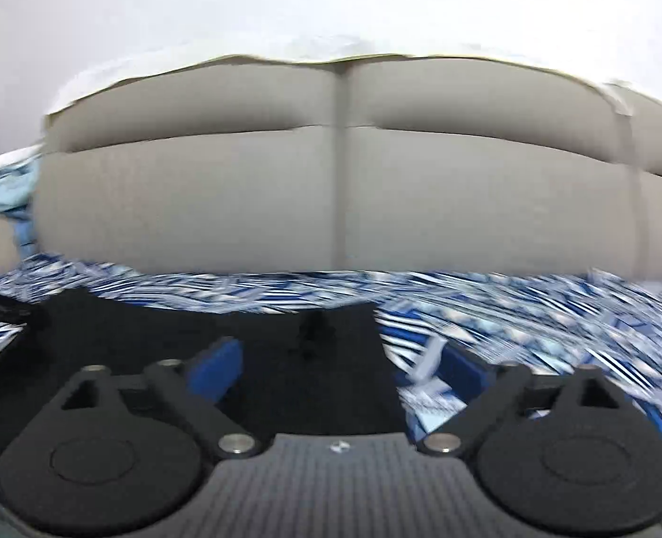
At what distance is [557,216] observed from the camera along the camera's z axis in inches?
19.28

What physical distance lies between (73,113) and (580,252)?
101.8cm

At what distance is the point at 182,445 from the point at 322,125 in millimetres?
555

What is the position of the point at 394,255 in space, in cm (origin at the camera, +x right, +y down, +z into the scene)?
(9.3, -2.1, 51.5)

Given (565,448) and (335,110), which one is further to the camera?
(335,110)

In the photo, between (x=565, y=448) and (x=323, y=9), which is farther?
(x=323, y=9)

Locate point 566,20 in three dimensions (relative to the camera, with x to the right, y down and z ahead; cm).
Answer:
(54.7, -58.3, 53.1)

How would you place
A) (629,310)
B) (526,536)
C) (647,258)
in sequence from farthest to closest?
(647,258), (629,310), (526,536)

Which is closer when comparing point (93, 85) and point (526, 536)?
point (526, 536)

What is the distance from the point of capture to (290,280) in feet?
1.594

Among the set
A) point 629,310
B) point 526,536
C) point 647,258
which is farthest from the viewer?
point 647,258

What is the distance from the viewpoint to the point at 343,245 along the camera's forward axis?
1.703 ft

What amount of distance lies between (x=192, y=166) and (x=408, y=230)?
34.8cm

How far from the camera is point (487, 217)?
1.631 ft

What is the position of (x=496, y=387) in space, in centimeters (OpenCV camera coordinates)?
(4.0, 3.0, 7.7)

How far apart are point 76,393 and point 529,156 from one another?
0.621 meters

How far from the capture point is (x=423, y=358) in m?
0.273

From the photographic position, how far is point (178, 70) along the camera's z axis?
53.6 centimetres

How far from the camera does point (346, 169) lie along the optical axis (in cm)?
52.6

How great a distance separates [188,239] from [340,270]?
235mm

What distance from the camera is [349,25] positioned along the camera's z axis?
578 millimetres

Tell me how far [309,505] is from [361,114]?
0.582m

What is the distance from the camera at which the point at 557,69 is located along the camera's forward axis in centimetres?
49.3
